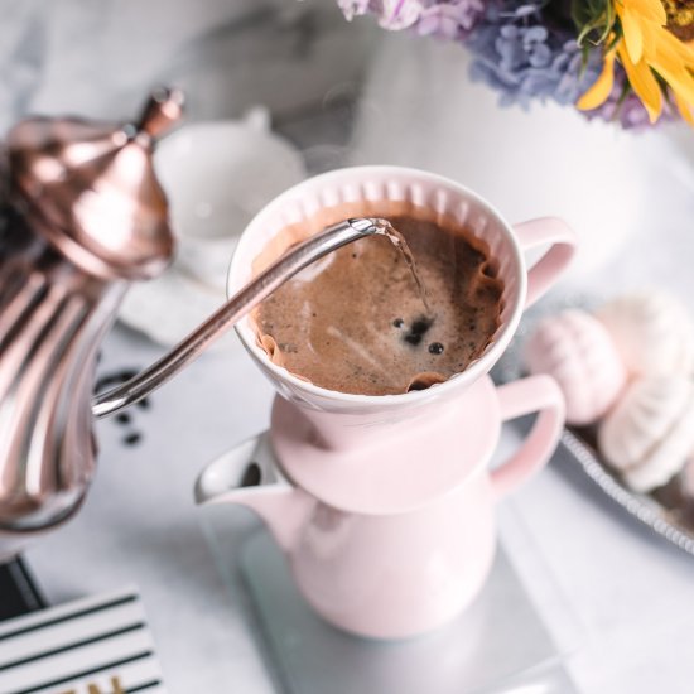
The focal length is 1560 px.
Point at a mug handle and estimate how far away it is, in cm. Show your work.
Pixel: (539, 433)
Opposite edges: (505, 495), (543, 375)
Size in pixels = sqrt((543 - 505)**2 + (495 - 375)**2) = 126 px
Actual size ~ 5.9 cm
Distance = focal length * actual size / size in pixels = 1560 * 5.9 / 126 = 73.0 cm
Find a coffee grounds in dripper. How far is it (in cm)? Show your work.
Pixel: (386, 311)
Opposite edges: (260, 343), (497, 278)
Size in pixels = sqrt((497 - 260)**2 + (343 - 278)**2) = 246 px
Actual size ~ 10.4 cm
Distance = focal length * actual size / size in pixels = 1560 * 10.4 / 246 = 66.0 cm
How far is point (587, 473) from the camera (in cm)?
81.5
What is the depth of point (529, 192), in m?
0.829
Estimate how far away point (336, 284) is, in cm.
67.0
